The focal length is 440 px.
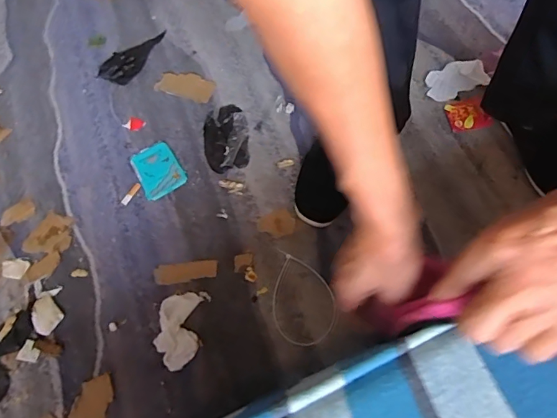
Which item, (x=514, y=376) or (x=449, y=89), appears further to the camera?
(x=449, y=89)

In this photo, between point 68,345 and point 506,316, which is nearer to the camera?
point 506,316

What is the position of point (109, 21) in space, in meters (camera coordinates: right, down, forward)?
(-0.372, -0.420, 0.985)

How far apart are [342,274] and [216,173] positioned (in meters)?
0.496

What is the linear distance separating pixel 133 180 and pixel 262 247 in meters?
0.277

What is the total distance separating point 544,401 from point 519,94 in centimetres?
48.1

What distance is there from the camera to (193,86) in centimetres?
89.5

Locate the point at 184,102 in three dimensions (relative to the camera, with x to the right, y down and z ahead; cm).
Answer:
(-18.3, -21.5, 88.5)

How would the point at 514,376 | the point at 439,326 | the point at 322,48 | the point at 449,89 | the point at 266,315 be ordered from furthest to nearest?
the point at 449,89 > the point at 266,315 > the point at 439,326 > the point at 514,376 > the point at 322,48

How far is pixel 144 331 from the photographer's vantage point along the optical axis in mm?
721

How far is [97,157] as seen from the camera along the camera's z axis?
2.834 ft

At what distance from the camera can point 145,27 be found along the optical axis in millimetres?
968

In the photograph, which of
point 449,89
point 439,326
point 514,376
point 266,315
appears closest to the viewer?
point 514,376

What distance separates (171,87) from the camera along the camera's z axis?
35.60 inches

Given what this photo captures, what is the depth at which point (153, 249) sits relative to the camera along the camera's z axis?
78.1 centimetres

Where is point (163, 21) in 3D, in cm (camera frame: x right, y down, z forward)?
(-25.2, -41.8, 97.0)

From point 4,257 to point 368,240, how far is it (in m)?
0.686

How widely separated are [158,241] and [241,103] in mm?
304

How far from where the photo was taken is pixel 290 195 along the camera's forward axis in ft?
2.536

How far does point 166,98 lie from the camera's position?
35.25 inches

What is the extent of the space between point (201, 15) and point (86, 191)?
1.492 ft

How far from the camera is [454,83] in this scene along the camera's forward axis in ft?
2.616

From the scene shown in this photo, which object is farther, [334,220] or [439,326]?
[334,220]
